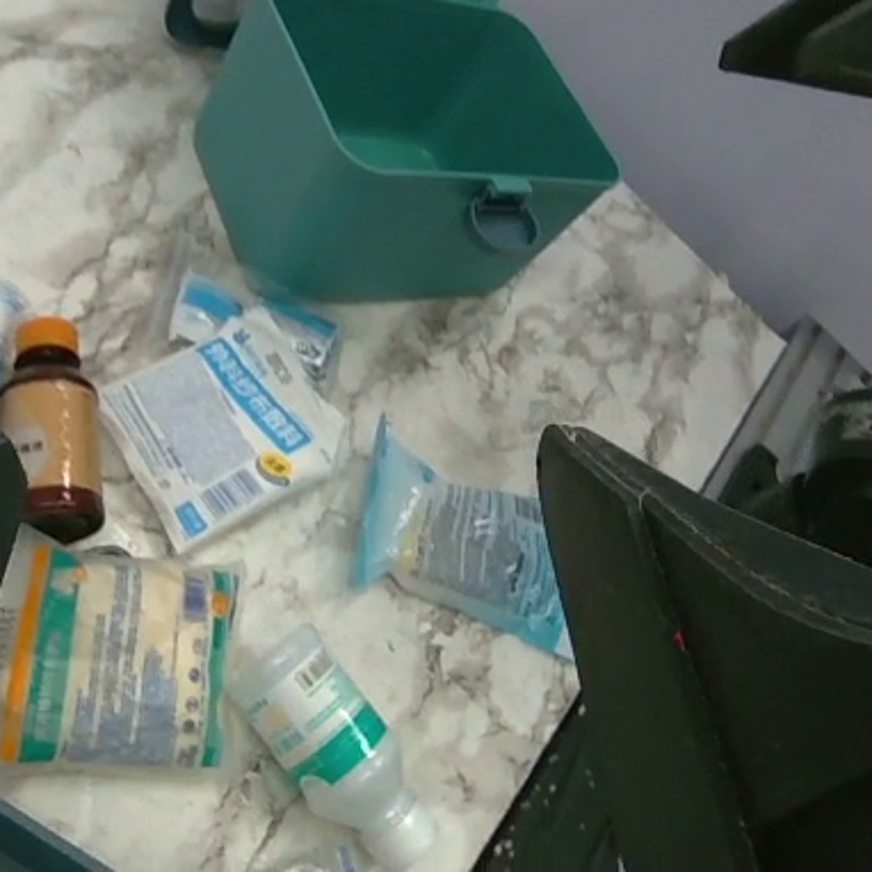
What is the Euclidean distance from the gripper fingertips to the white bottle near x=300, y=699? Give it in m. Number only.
0.245
